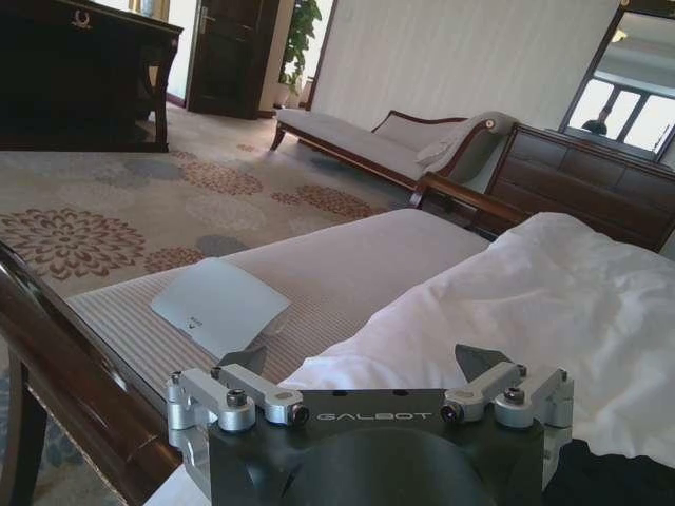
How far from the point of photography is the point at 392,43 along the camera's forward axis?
3692mm

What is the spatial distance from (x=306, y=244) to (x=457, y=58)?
3028mm

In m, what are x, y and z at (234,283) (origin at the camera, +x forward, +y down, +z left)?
(0.710, 0.041, 0.179)

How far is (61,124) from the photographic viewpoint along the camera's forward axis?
2.46 m

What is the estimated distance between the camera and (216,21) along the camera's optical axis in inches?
153.50

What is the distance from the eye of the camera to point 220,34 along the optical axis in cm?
400.0

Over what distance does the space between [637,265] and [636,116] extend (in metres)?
2.34

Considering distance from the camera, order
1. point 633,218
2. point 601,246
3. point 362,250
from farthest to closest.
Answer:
point 633,218 > point 601,246 > point 362,250

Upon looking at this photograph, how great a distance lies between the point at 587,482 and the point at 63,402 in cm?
47.7

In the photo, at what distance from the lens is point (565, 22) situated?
117.72 inches

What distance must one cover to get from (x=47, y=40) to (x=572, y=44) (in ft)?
11.03

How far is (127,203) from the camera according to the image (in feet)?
6.49

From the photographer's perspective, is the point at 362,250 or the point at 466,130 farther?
the point at 466,130

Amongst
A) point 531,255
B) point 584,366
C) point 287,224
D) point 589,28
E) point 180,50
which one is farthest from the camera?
point 180,50

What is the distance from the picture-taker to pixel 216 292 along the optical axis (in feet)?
2.27

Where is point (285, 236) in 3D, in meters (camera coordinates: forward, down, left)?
(2.186, -0.117, 0.285)

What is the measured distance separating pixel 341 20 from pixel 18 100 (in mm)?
2776

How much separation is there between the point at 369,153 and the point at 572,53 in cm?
162.2

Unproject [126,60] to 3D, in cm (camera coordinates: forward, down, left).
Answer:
(264.1, -127.0, 136.8)

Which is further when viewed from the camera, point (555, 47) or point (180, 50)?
point (180, 50)

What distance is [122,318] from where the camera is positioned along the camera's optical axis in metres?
0.64

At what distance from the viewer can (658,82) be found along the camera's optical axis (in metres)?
2.77

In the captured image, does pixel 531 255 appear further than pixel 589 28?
No
